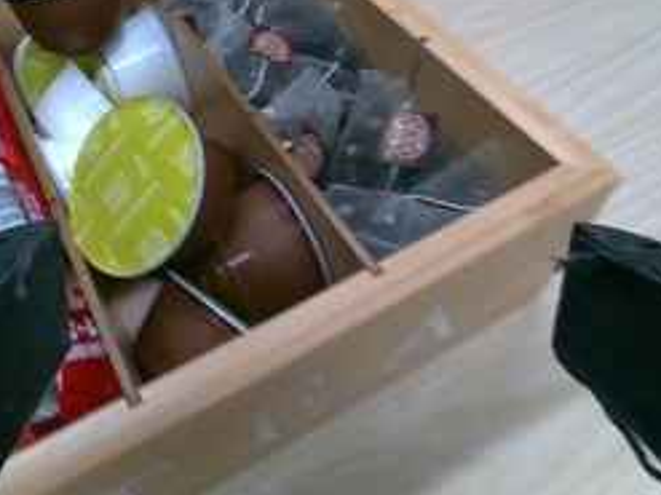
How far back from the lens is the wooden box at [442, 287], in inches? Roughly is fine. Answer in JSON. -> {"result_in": 7}
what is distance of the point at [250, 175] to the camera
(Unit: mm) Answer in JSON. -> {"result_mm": 211}
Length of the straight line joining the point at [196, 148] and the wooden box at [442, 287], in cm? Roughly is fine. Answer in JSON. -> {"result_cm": 8}
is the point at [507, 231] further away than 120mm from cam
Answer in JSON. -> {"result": true}
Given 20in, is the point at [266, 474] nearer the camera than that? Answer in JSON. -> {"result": true}
